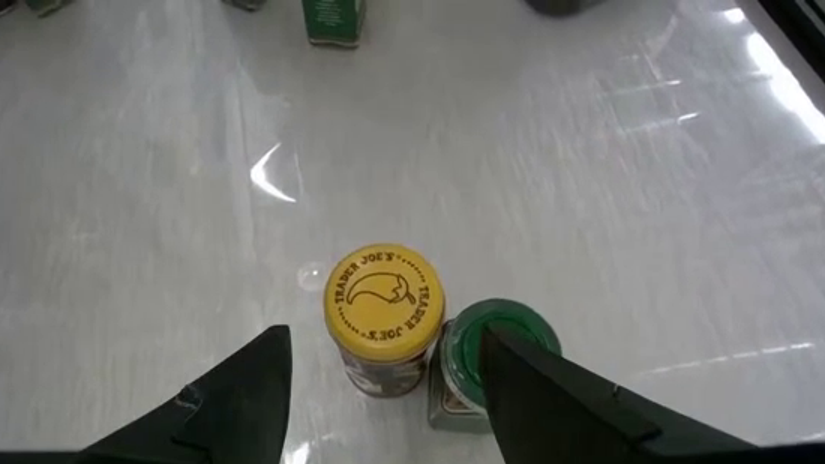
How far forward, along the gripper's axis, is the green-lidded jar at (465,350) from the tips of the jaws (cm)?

6.7 centimetres

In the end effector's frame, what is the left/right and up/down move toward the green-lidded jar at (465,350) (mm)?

Right: 33 millimetres, down: 39 millimetres

